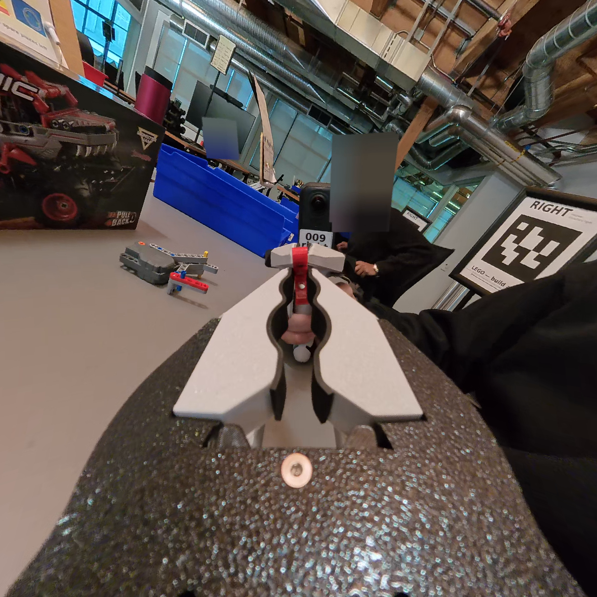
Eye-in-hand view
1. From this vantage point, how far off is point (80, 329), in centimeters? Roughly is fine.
About 18 centimeters
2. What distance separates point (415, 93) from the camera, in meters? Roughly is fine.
About 3.48 meters
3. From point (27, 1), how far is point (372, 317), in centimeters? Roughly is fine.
About 51 centimeters
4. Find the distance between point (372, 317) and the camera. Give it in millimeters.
About 98 millimeters
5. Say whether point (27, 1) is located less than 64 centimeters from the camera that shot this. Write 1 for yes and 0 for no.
1
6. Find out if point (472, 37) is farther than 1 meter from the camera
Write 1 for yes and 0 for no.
1
